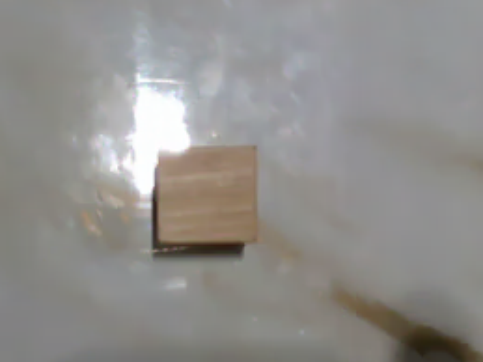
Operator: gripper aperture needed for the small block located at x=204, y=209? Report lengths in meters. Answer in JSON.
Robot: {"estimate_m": 0.030}
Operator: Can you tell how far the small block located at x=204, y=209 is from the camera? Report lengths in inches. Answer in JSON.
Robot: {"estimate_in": 9.9}
